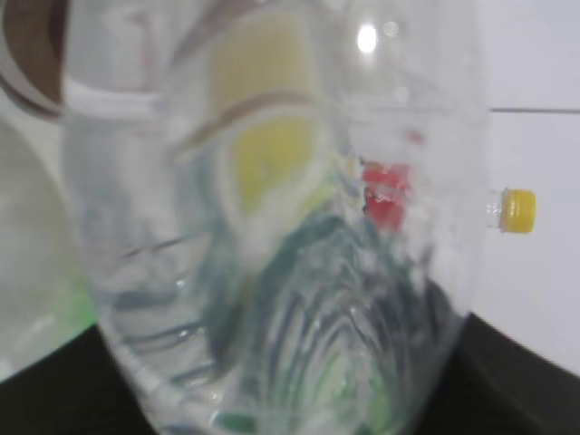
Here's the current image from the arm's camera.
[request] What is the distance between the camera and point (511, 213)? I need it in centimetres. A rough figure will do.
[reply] approximately 30cm
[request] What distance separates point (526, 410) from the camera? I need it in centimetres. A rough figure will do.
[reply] approximately 6cm
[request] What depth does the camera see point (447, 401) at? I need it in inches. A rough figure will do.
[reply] approximately 3in
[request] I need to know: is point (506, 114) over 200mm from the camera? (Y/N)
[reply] Y
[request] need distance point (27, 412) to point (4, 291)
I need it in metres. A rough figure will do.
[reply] approximately 0.16m
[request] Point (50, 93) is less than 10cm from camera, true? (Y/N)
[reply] N
